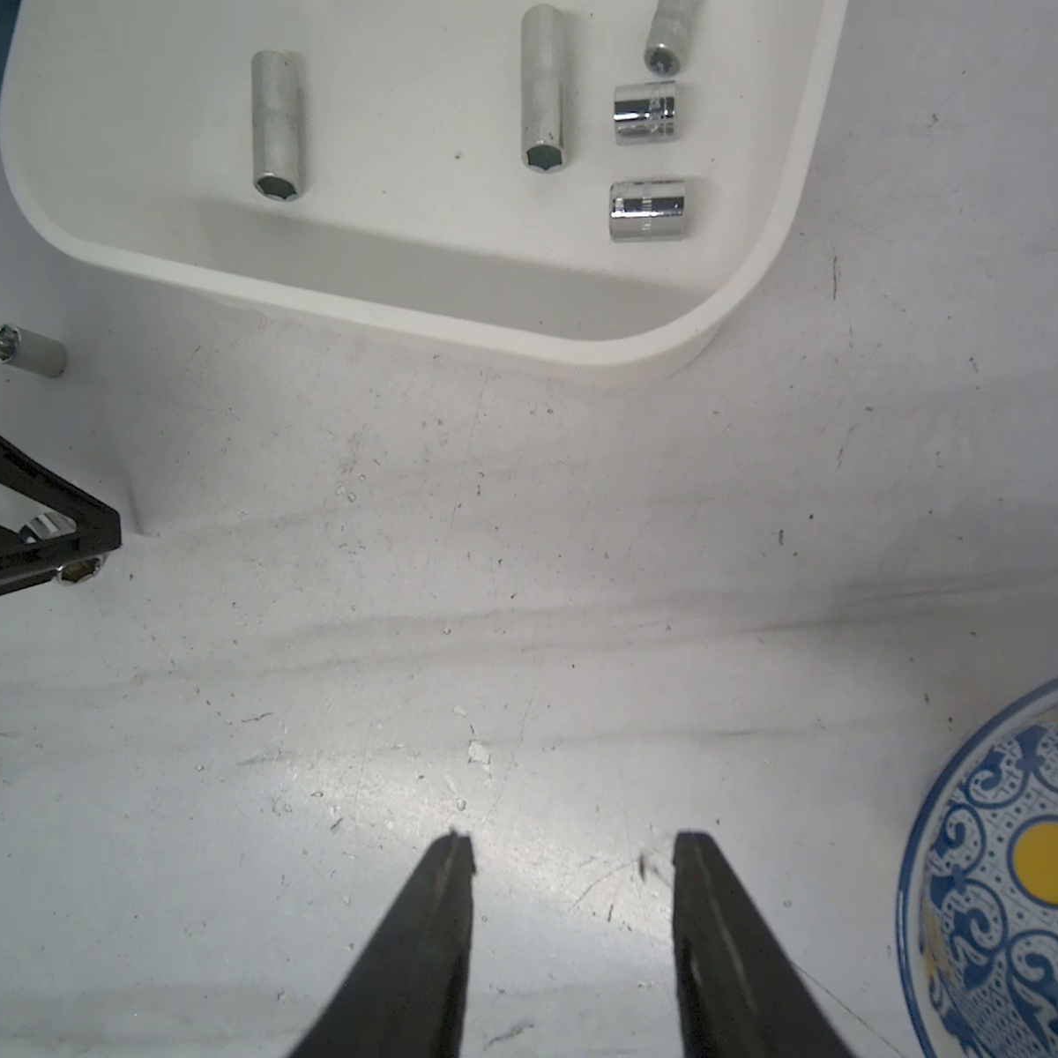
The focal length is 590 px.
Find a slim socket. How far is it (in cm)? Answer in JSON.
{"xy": [274, 68], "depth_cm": 23.4}
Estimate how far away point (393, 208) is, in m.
0.23
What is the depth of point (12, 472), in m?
0.19
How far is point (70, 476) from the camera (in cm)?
25.0
